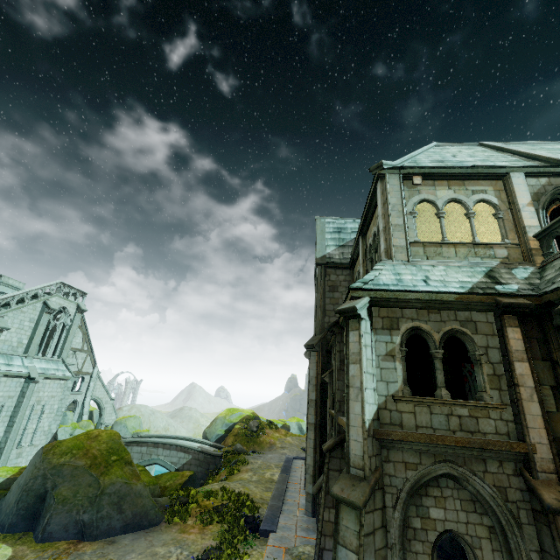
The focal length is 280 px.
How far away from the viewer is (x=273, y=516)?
1334cm

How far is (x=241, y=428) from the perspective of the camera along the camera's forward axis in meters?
30.7

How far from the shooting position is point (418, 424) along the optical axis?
22.3 feet

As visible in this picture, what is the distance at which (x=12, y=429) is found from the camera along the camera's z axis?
65.9ft

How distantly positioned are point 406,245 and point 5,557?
1756 cm

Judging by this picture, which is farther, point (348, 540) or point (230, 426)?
point (230, 426)

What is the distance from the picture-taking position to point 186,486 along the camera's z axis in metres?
16.9

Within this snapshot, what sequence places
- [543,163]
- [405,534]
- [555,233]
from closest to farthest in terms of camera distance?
[405,534]
[555,233]
[543,163]

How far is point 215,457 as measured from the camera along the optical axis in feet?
84.0

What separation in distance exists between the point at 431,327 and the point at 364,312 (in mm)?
1891

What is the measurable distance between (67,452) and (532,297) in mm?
19223

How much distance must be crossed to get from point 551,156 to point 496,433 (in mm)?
11514

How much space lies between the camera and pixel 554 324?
7.08 metres

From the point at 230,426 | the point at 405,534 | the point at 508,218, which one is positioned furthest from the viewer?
the point at 230,426

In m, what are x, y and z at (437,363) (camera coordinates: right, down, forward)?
(4.16, 2.20, 7.38)

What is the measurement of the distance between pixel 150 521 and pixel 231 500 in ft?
12.5

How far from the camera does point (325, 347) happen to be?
17.3 meters

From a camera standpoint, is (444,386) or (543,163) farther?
(543,163)

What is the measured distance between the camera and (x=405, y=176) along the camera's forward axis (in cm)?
1082

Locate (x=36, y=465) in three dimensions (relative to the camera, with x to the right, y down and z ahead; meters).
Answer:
(-10.94, 8.35, 12.57)

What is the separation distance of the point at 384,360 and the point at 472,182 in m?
7.94

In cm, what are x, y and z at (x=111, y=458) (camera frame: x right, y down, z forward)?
(-828, 875, 1376)

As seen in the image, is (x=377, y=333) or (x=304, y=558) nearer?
(x=377, y=333)
